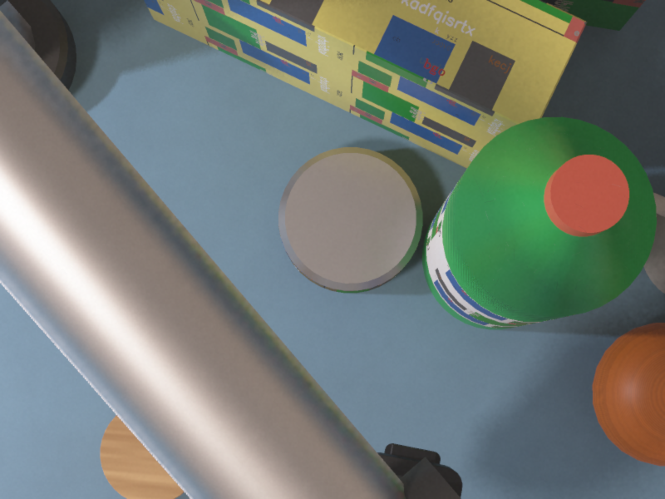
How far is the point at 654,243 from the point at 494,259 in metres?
0.24

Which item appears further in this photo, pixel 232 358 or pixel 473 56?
pixel 473 56

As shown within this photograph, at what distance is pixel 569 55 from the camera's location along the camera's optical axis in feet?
2.16

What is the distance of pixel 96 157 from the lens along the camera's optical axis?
391 millimetres

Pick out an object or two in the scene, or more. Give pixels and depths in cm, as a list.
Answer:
- can (350, 219): 79.3 cm

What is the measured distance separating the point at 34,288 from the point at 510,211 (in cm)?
23.4

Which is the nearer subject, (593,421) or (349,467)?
(349,467)

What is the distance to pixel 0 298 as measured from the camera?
824 millimetres

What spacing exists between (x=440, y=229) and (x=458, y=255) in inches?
2.54

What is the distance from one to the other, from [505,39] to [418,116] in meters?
0.10

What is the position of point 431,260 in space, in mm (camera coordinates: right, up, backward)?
(55, -6, -757)

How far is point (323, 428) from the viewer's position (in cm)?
40.3

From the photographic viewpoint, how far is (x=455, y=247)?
0.62 meters

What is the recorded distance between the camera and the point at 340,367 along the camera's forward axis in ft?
2.69

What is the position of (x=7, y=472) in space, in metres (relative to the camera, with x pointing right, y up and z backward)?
(-0.195, -0.134, -0.815)

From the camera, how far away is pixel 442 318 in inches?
32.39

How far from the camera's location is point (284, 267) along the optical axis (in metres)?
0.82

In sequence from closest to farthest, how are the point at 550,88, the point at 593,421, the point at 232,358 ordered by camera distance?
the point at 232,358 → the point at 550,88 → the point at 593,421
